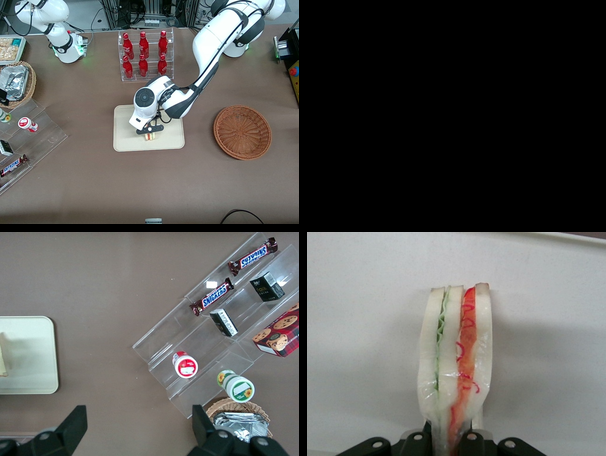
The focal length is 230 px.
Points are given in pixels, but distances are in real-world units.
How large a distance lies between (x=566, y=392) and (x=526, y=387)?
4.2 cm

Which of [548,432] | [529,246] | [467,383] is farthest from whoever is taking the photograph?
[548,432]

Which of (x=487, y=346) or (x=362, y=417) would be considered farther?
(x=362, y=417)

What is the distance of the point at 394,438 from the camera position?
0.815 ft

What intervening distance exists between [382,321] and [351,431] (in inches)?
4.98

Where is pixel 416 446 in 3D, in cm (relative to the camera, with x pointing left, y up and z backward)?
(1.9, -5.0, -11.0)

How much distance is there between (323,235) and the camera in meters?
0.199

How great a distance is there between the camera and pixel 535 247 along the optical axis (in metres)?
0.192

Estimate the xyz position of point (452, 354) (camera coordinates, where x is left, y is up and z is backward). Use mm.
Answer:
(2, -6, -132)

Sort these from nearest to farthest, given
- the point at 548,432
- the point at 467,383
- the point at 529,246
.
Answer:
1. the point at 467,383
2. the point at 529,246
3. the point at 548,432

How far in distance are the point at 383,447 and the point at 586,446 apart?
22.9 centimetres

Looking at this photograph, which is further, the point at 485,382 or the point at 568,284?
the point at 568,284

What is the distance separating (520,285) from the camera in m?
0.200

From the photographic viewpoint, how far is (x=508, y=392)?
0.228 m

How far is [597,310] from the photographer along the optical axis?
0.661 ft

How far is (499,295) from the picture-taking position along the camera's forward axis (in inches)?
8.01

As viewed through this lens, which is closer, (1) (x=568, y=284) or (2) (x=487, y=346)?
(2) (x=487, y=346)

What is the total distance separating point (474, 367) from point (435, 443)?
46mm

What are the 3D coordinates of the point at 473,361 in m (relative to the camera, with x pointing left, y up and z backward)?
(-0.010, -0.010, -0.129)

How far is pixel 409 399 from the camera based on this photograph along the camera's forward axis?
0.773ft

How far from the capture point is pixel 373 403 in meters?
0.239

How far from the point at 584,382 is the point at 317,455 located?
0.973ft

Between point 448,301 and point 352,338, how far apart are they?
0.392ft
